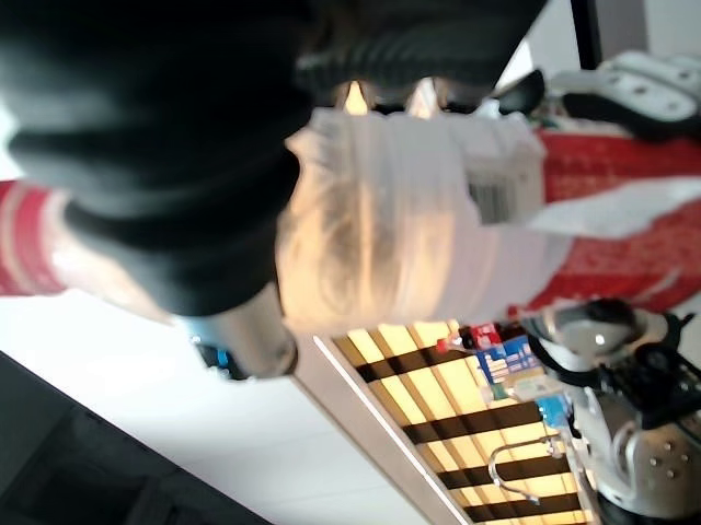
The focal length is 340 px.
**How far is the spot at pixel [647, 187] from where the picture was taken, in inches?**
3.8 in

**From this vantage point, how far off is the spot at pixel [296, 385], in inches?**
35.6 in

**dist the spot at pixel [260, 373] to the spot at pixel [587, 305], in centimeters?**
14.7 cm

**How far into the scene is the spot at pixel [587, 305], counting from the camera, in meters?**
0.156 m

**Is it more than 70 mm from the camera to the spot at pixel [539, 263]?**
yes

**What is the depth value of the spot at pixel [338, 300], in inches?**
4.0 in

